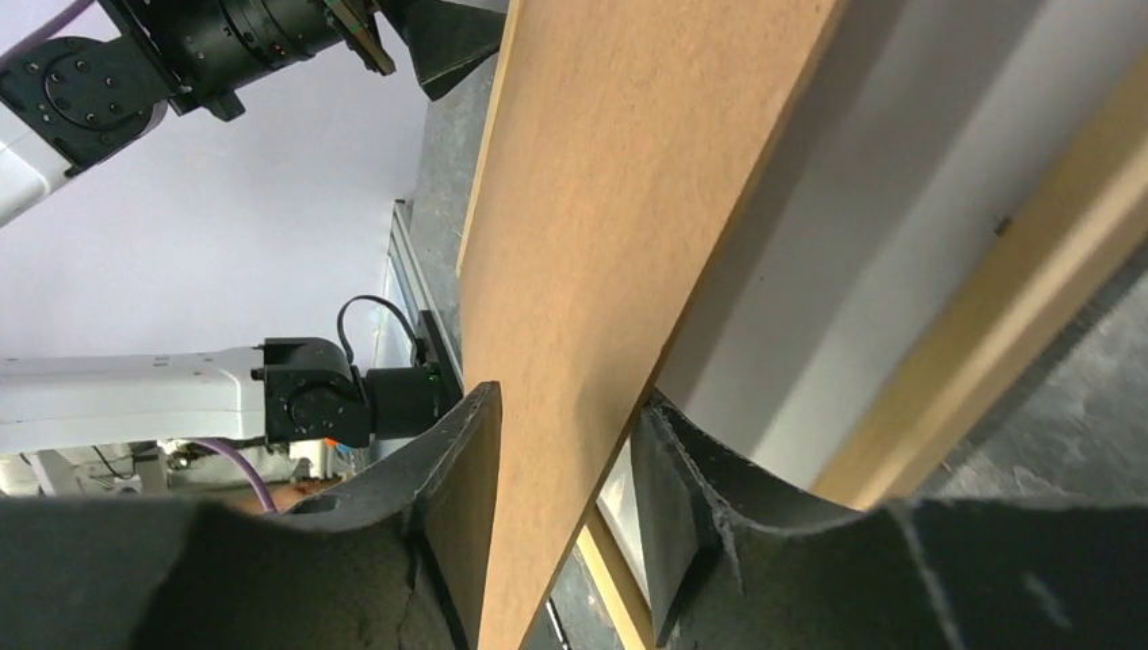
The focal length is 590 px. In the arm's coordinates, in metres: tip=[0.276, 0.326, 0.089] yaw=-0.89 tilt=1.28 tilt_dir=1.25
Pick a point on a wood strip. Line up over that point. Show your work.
Wood strip: at (1078, 230)
Spot straight below the gripper: (588, 392)
Gap right in the picture: about 0.082 m
Gap up in the picture: about 0.034 m
Picture right, in the arm's axes = (cos(yaw), sin(yaw)) = (cos(-0.89), sin(-0.89)) = (0.629, -0.777)
Picture up, in the arm's axes = (-sin(yaw), cos(yaw)) = (0.777, 0.629)
Move = gap right * picture right + gap up * picture up = 0.082 * (0.629, -0.777) + 0.034 * (0.777, 0.629) = (0.078, -0.042) m
New position = tip + move = (0.276, 0.326) + (0.078, -0.042) = (0.354, 0.284) m
Length of the move = sqrt(0.078^2 + (-0.042)^2) = 0.089 m
Already lined up (within 0.02 m)? 0.089 >= 0.02, so no
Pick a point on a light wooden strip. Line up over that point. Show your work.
Light wooden strip: at (611, 574)
Spot straight below the gripper: (588, 392)
Gap right in the picture: about -0.090 m (as if seen from straight overhead; perspective puts the point's pixel right of the landing spot)
Gap up in the picture: about -0.087 m
Picture right, in the arm's axes = (cos(yaw), sin(yaw)) = (cos(-0.89), sin(-0.89)) = (0.629, -0.777)
Picture up, in the arm's axes = (-sin(yaw), cos(yaw)) = (0.777, 0.629)
Move = gap right * picture right + gap up * picture up = -0.090 * (0.629, -0.777) + (-0.087) * (0.777, 0.629) = (-0.124, 0.015) m
New position = tip + move = (0.276, 0.326) + (-0.124, 0.015) = (0.152, 0.341) m
Length of the move = sqrt((-0.124)^2 + 0.015^2) = 0.125 m
Already lined up (within 0.02 m)? 0.125 >= 0.02, so no
